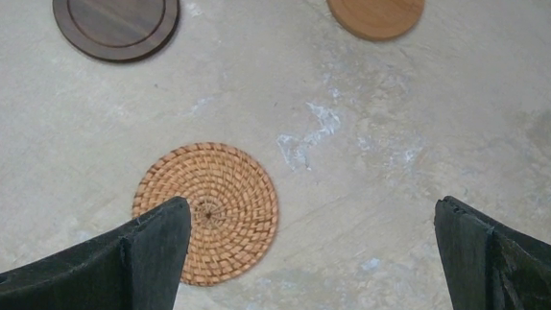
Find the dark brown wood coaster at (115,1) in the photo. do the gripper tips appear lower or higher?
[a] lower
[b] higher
a
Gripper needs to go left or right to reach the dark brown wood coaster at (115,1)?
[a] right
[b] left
b
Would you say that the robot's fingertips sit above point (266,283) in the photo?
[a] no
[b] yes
b
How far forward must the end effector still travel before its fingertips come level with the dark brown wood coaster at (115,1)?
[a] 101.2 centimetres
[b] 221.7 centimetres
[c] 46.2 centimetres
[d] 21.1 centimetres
d
